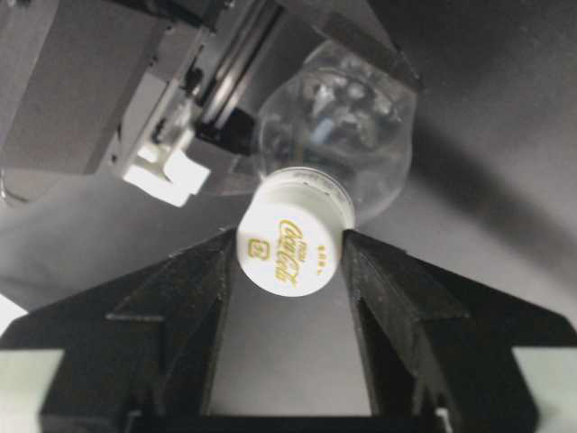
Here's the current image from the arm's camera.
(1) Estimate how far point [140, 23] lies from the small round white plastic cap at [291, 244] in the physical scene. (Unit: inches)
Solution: 2.8
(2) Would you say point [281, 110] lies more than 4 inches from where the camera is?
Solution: yes
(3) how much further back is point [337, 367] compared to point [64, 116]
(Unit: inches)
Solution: 10.5
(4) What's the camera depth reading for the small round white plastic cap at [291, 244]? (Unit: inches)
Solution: 6.2
